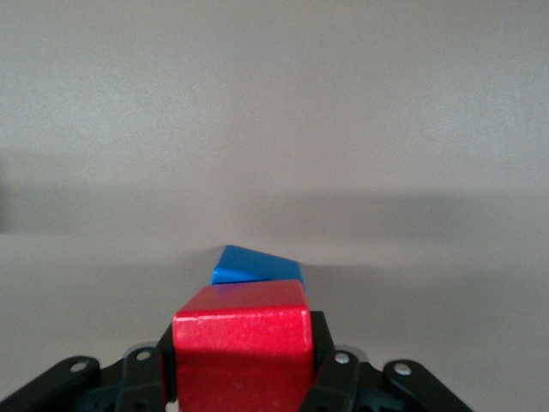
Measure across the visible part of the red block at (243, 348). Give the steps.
True size: about 4.9 cm
Edge pixels: (176, 351), (312, 345)
Size in the image = sqrt((312 - 176)^2 + (351 - 345)^2) = 136 px
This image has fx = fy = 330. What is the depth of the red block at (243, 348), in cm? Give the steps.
Distance from the camera = focal length * true size / size in the image = 330 * 4.9 / 136 = 11.9 cm
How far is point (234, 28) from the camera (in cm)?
19.9
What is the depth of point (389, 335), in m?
0.227
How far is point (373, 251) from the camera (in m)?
0.218
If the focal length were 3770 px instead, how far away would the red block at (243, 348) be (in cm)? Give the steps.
Distance from the camera = focal length * true size / size in the image = 3770 * 4.9 / 136 = 135.8 cm
